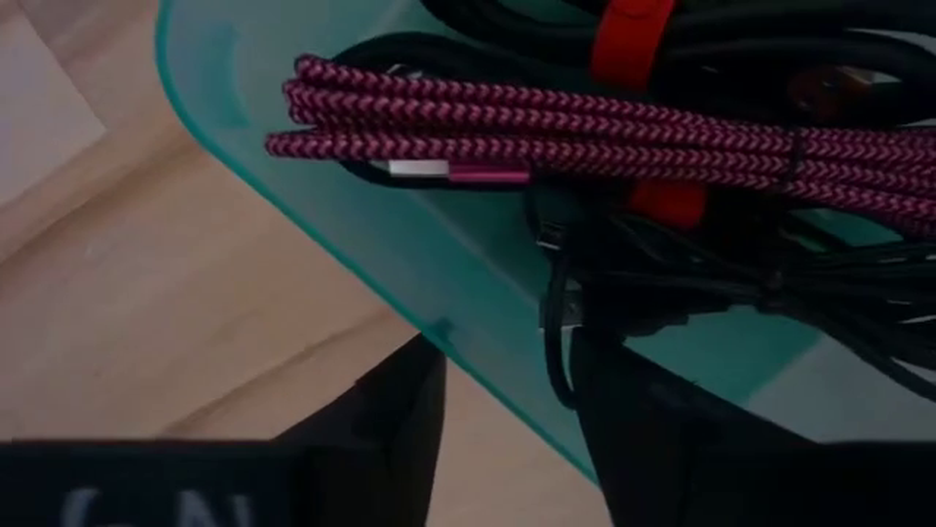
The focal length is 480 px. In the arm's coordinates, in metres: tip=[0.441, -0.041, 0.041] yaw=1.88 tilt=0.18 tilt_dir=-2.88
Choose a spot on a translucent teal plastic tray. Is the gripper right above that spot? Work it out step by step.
Translucent teal plastic tray: pixel (436, 248)
Where the gripper would land: (501, 301)
Error right in the image ≈ -0.020 m
Error up in the image ≈ 0.018 m
Image right, in the arm's axes = (cos(yaw), sin(yaw)) = (cos(1.88), sin(1.88)) = (-0.304, 0.953)
Image up, in the arm's axes = (-sin(yaw), cos(yaw)) = (-0.953, -0.304)
Move = error right × image right + error up × image up = -0.020 × (-0.304, 0.953) + 0.018 × (-0.953, -0.304) = (-0.011, -0.025) m
New position = tip + move = (0.441, -0.041) + (-0.011, -0.025) = (0.430, -0.066) m
Length of the move = √((-0.011)² + (-0.025)²) = 0.027 m
Lined up (within 0.02 m)? 0.027 ≥ 0.02, so no
